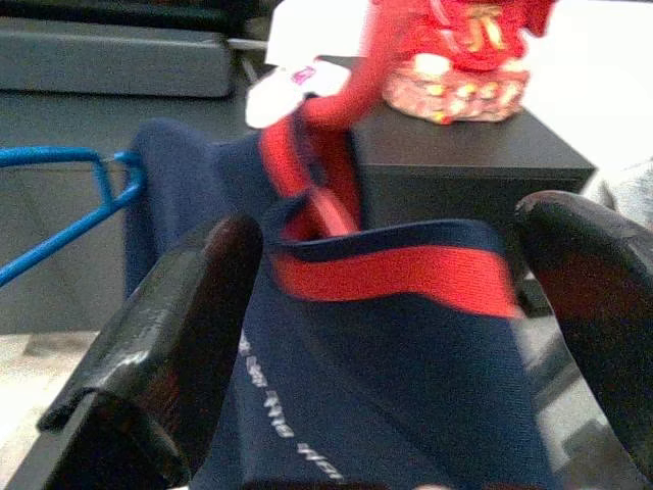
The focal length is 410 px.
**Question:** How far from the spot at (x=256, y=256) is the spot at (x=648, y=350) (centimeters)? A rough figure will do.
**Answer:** ~8 cm.

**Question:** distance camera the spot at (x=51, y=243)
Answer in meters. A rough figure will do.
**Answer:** ~0.19 m.

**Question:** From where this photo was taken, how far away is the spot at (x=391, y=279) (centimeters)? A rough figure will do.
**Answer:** ~10 cm.

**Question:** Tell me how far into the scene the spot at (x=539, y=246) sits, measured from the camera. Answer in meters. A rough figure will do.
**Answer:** ~0.09 m.

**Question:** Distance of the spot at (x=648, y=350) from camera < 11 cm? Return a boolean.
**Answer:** True

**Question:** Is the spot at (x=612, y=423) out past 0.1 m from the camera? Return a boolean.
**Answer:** False

